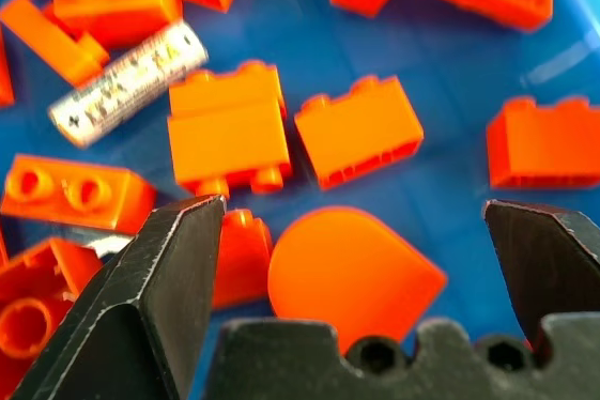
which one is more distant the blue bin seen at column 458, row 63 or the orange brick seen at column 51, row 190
The blue bin, by depth.
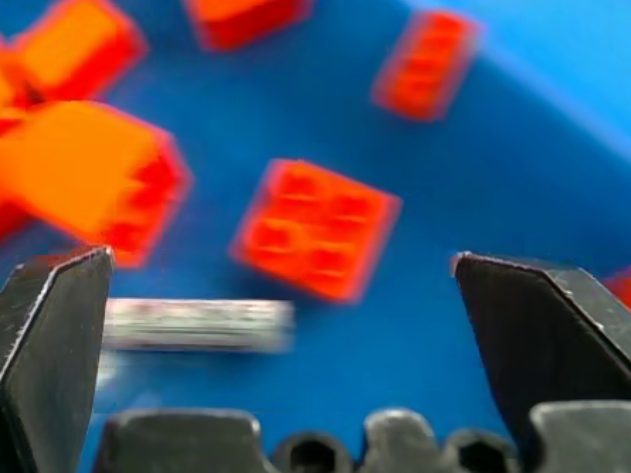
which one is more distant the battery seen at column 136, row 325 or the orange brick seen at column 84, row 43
The orange brick, by depth.
